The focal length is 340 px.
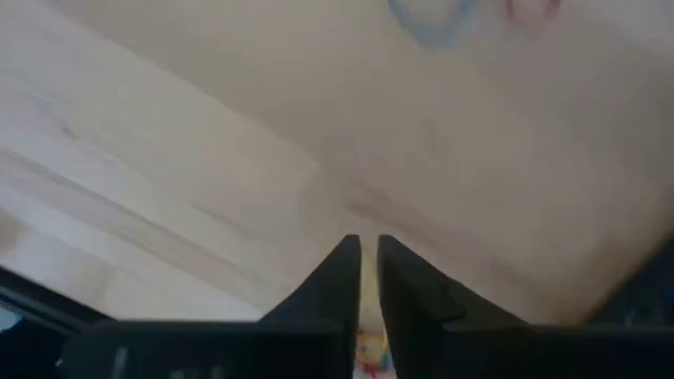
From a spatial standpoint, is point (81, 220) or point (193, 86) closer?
point (193, 86)

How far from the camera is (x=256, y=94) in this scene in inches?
7.56

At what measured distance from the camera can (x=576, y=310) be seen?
230 mm

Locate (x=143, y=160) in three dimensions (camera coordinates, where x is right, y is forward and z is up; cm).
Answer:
(-11.7, 20.9, 1.7)

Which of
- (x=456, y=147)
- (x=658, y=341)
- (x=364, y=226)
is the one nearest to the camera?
(x=658, y=341)

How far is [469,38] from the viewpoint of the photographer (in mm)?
176

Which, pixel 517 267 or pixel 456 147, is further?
pixel 517 267

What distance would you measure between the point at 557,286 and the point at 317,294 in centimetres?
22.5

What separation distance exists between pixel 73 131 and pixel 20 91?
3.4 centimetres

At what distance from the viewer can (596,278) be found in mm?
221

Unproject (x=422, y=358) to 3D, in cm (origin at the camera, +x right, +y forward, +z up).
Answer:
(1.6, 6.2, -3.1)

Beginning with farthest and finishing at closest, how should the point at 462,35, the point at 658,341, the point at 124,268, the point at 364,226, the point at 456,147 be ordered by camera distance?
the point at 124,268 → the point at 364,226 → the point at 456,147 → the point at 462,35 → the point at 658,341

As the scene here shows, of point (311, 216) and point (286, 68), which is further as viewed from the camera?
point (311, 216)

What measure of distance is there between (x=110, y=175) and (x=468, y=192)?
0.22 meters

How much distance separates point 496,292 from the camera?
228 mm

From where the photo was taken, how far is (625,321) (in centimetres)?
21.2

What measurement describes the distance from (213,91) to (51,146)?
0.11m

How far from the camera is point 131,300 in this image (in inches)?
9.76

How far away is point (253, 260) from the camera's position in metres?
0.23

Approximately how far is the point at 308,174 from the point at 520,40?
135mm

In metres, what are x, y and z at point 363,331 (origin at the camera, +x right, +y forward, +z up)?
(0.021, 0.243, -0.102)

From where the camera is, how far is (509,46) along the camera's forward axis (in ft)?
0.58

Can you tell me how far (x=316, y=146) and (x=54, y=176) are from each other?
17.0 centimetres
